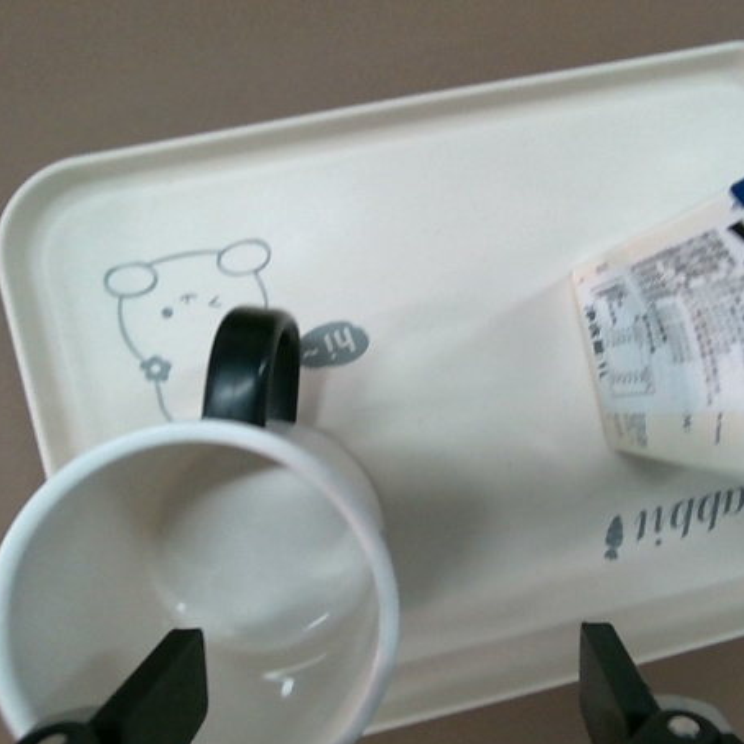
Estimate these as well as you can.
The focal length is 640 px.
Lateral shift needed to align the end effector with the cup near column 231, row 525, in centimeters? Left: 6.4 cm
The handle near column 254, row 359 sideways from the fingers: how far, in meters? Left: 0.036 m
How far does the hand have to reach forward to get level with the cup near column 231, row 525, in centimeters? 6.8 cm
